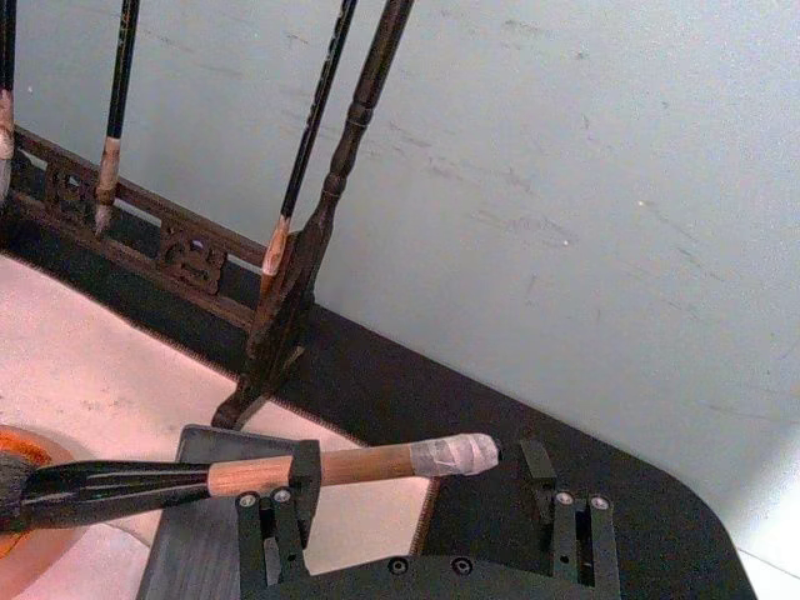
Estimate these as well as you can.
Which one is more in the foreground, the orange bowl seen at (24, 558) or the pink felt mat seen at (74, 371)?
orange bowl
